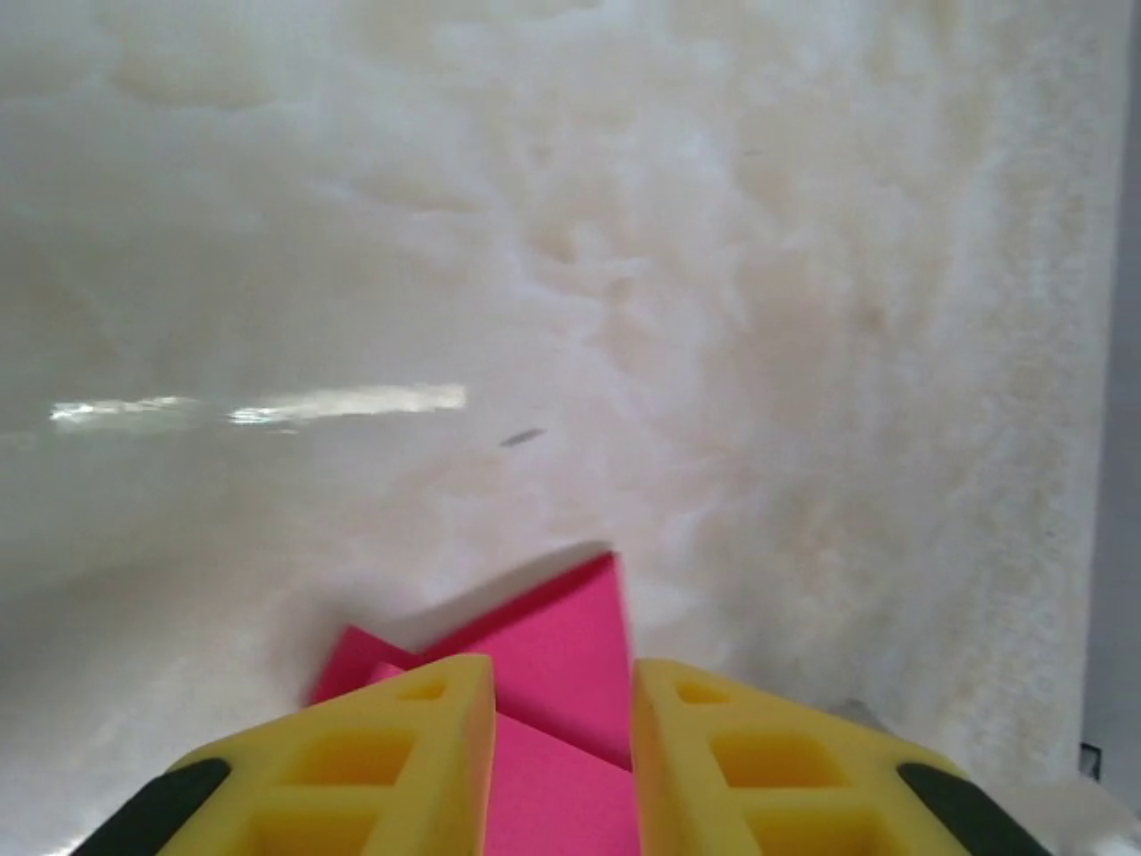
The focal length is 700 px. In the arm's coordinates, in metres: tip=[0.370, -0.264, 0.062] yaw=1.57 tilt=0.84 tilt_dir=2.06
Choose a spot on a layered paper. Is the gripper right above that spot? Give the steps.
Layered paper: at (580, 616)
Where the gripper would land: (379, 602)
Offset right in the picture ≈ 0.050 m
Offset up in the picture ≈ -0.015 m
Picture right, in the arm's axes = (cos(yaw), sin(yaw)) = (cos(1.57), sin(1.57)) = (0.001, 1.000)
Picture up, in the arm's axes = (-sin(yaw), cos(yaw)) = (-1.000, 0.001)
Move = offset right × picture right + offset up × picture up = 0.050 × (0.001, 1.000) + (-0.015) × (-1.000, 0.001) = (0.015, 0.050) m
New position = tip + move = (0.370, -0.264) + (0.015, 0.050) = (0.385, -0.214) m
Distance to move = √(0.015² + 0.050²) = 0.052 m
Lined up (within 0.02 m)? 0.052 ≥ 0.02, so no
